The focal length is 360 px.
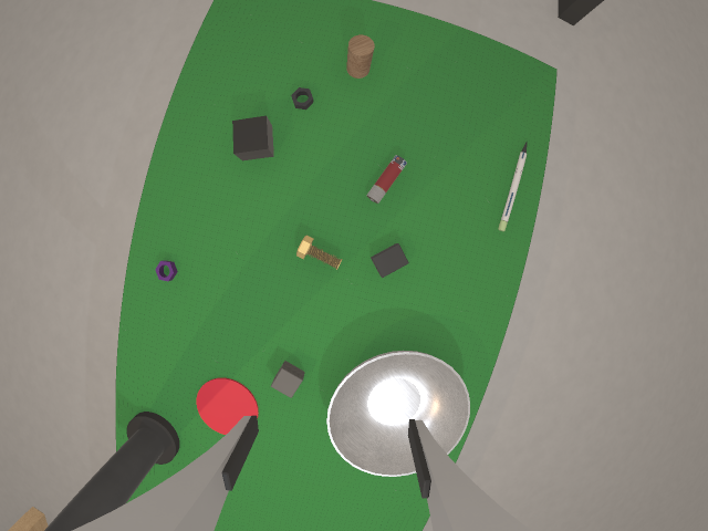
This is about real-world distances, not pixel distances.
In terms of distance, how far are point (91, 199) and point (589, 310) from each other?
1.95 m

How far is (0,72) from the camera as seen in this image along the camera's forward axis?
0.96 meters

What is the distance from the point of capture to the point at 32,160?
3.359 ft

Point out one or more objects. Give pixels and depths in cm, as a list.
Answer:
- block (389,260): 43.7 cm
- nut (163,274): 43.8 cm
- bolt (316,252): 43.4 cm
- cube (252,138): 39.5 cm
- battery (386,179): 43.1 cm
- bowl (388,408): 47.0 cm

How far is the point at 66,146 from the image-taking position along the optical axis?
1.03m

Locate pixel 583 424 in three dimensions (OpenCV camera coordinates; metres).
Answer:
(1.008, 0.697, 1.230)

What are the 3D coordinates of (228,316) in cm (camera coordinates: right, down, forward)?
(-16.8, 6.9, 45.3)

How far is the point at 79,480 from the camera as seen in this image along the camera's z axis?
114.0 cm

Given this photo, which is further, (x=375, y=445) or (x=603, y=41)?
(x=603, y=41)

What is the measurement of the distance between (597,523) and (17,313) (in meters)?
3.16

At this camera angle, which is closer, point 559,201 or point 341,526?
point 341,526

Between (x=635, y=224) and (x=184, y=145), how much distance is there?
5.266ft

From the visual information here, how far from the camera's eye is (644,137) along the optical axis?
3.761ft

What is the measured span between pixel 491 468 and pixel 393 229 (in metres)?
1.27

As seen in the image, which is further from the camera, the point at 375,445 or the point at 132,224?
the point at 132,224

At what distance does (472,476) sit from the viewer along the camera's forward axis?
1216 mm

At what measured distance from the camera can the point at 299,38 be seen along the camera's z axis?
0.43 metres

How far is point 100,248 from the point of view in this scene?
42.31 inches
